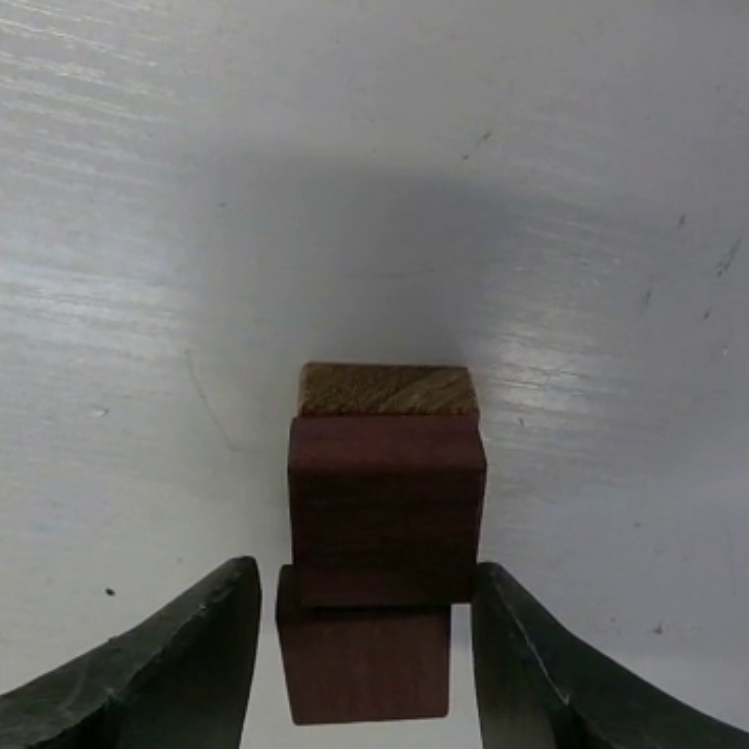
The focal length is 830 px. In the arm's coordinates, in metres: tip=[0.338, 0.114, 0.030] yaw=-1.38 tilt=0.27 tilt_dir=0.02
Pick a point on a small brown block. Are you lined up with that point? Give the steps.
Small brown block: at (355, 664)
Spot straight below the gripper: (361, 580)
Offset right in the image ≈ -0.002 m
Offset up in the image ≈ -0.011 m
Image right, in the arm's axes = (cos(yaw), sin(yaw)) = (cos(-1.38), sin(-1.38)) = (0.190, -0.982)
Image up, in the arm's axes = (-sin(yaw), cos(yaw)) = (0.982, 0.190)
Move = offset right · image right + offset up · image up = -0.002 · (0.190, -0.982) + (-0.011) · (0.982, 0.190) = (-0.011, 0.000) m
Target = tip + move = (0.338, 0.114) + (-0.011, 0.000) = (0.327, 0.114) m
Distance to move = √((-0.011)² + 0.000²) = 0.011 m
Lined up (within 0.02 m)? 0.011 < 0.02, so yes
